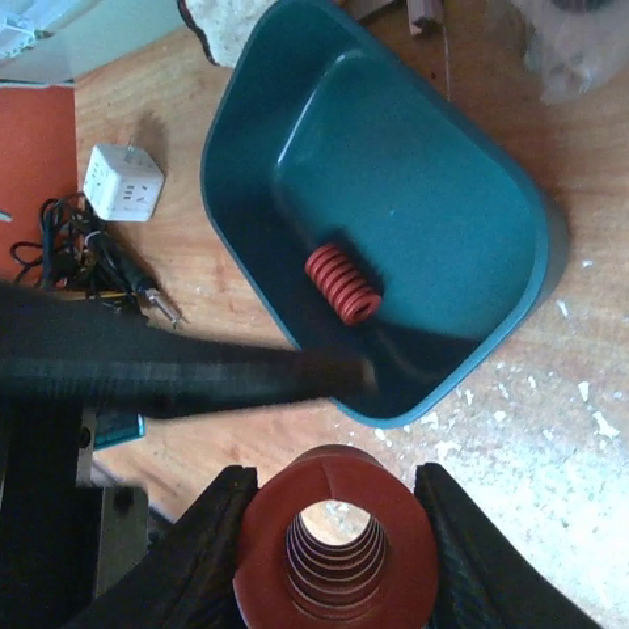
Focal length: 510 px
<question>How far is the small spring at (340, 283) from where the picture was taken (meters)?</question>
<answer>0.336m</answer>
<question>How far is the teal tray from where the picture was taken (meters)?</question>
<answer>0.307m</answer>
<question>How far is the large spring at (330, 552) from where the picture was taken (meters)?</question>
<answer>0.097m</answer>
